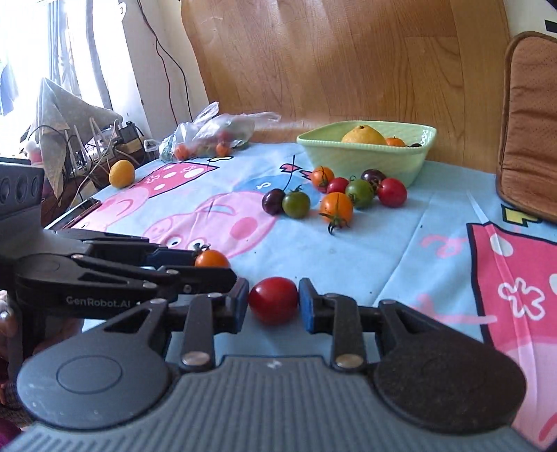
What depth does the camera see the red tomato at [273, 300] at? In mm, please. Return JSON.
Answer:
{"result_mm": 127}
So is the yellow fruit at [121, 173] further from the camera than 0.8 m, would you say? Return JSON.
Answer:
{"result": false}
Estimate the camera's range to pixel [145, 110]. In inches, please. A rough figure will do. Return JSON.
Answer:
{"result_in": 27}
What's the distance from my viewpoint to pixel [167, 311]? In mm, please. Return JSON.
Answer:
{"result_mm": 84}
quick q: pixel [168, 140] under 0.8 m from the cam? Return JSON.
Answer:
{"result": true}
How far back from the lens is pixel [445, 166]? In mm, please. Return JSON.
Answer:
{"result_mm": 300}
